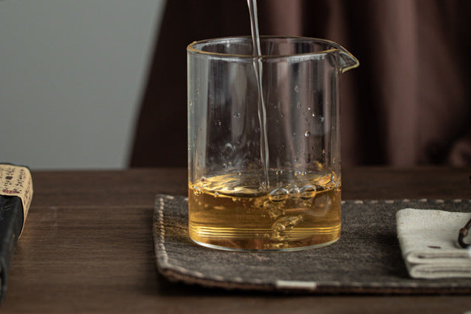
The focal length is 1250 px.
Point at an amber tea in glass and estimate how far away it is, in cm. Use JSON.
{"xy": [290, 133], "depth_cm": 64.2}
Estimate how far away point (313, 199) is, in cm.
63.5
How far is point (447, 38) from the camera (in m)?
0.926
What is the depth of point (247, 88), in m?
0.636
